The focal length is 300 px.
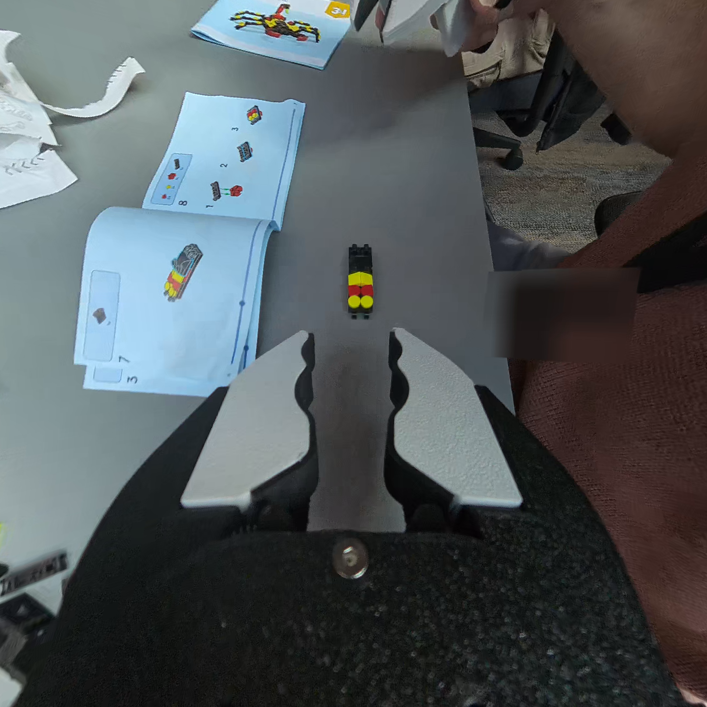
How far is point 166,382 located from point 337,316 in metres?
0.113

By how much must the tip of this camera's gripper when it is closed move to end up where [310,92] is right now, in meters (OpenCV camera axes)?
(-0.038, -0.223, 0.121)

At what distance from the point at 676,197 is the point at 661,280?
0.064 metres

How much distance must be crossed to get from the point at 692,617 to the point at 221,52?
529 millimetres

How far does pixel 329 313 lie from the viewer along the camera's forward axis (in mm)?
198

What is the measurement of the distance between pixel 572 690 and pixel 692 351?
0.187 metres

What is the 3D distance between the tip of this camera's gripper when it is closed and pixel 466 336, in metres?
0.091

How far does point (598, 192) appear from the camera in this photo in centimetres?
116.5

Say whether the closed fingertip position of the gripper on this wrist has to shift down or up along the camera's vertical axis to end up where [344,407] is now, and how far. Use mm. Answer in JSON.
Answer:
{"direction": "down", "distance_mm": 42}

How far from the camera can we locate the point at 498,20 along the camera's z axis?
21.6 centimetres

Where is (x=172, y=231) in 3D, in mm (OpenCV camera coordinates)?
(-112, -75, 183)

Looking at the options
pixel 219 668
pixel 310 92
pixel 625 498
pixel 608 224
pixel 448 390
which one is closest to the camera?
pixel 219 668

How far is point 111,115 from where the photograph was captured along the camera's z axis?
25.1 cm

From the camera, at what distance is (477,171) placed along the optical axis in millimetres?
238

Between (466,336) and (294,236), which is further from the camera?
(294,236)

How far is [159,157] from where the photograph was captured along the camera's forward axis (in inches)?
9.38

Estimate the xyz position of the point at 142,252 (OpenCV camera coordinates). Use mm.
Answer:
(-128, -62, 180)

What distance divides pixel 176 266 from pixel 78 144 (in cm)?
17.6

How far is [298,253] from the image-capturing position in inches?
8.36

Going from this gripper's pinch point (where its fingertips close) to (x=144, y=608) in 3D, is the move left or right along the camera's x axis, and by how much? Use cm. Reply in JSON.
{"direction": "left", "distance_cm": 3.0}

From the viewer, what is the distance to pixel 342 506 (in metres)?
0.162

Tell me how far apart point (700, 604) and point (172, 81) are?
510 mm

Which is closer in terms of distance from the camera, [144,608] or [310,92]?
[144,608]

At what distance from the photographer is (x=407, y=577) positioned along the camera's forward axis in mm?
47

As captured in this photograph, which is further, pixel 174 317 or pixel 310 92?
pixel 310 92

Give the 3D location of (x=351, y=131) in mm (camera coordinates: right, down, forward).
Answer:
(-2, -187, 250)

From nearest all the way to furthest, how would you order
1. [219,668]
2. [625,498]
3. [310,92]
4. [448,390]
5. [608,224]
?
[219,668] < [448,390] < [625,498] < [310,92] < [608,224]
